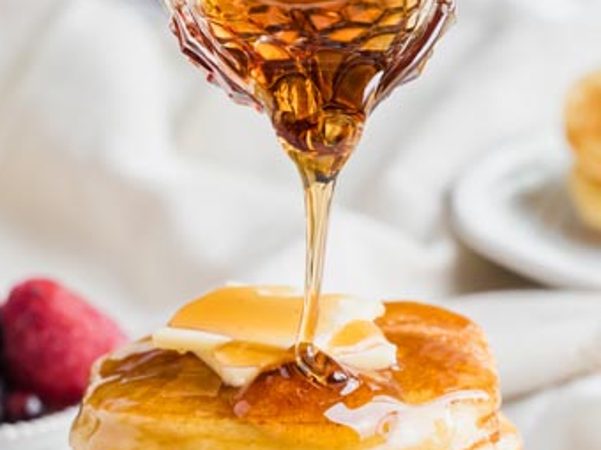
the spot at x=356, y=325 distance from lens (millimetres):
523
the pat of butter at x=273, y=330 distance from viewpoint (millimetres):
518
the spot at x=356, y=25 camera distance (millimetres):
493
Euclidean distance the pat of butter at x=273, y=330 to the spot at x=356, y=325 (millimetres):
18
straight-line distance the spot at x=124, y=417 to the spot at x=274, y=103 (millimetres):
67
